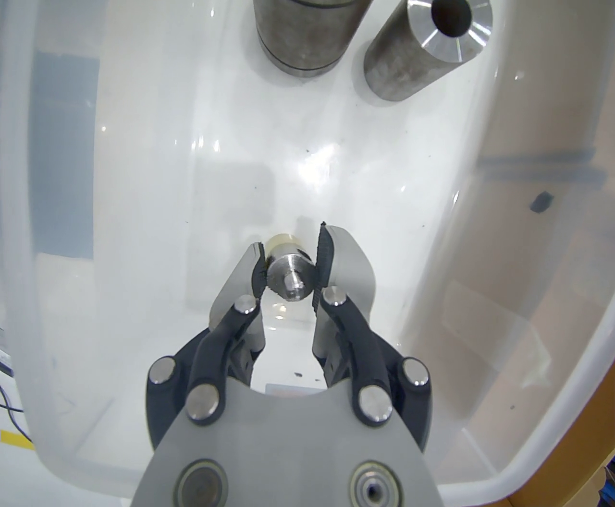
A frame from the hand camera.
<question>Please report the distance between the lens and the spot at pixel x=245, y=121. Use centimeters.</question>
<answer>13.2 centimeters</answer>
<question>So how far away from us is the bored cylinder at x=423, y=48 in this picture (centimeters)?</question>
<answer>8.2 centimeters</answer>
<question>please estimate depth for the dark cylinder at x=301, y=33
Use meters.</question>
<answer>0.089 meters</answer>
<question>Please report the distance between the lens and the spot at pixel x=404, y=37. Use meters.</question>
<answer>0.085 meters</answer>
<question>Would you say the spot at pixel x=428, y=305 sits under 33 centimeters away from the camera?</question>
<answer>Yes</answer>
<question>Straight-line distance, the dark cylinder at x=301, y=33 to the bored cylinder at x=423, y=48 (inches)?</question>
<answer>1.9 inches</answer>
